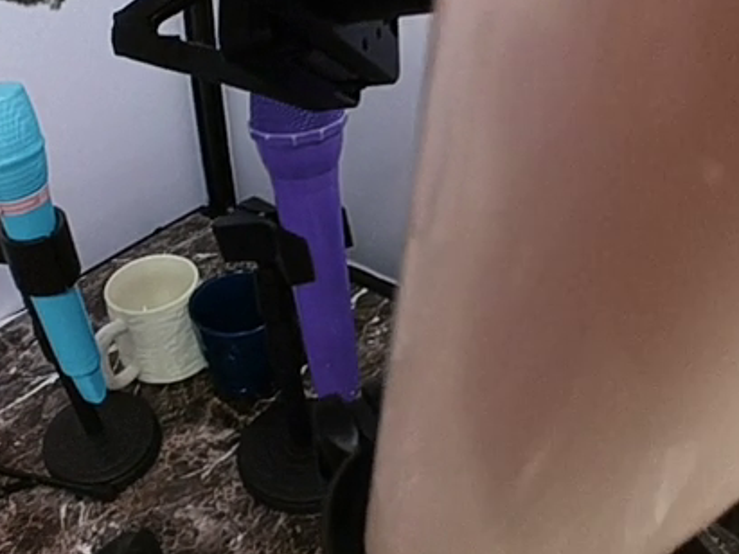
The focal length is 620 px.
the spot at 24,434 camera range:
50.0 cm
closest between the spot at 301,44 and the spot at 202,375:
The spot at 301,44
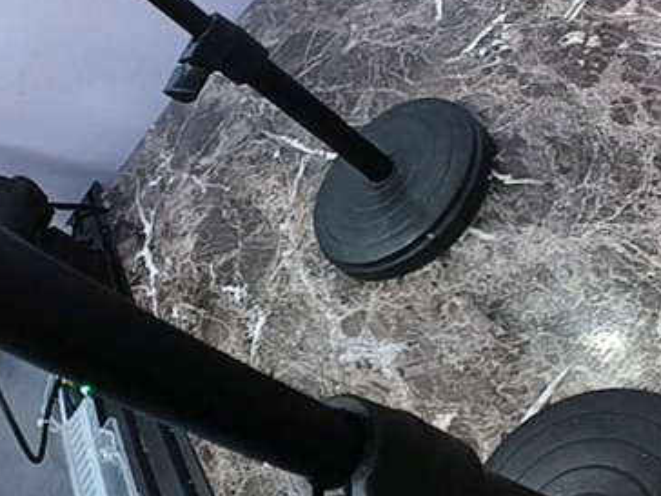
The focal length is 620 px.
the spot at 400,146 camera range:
34.0 cm
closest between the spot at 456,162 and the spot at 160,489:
The spot at 456,162
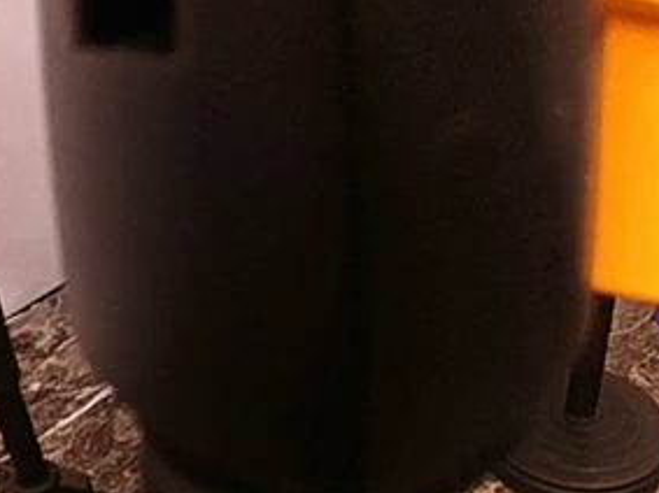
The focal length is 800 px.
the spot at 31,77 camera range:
56.7 cm
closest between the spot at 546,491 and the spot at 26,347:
The spot at 546,491
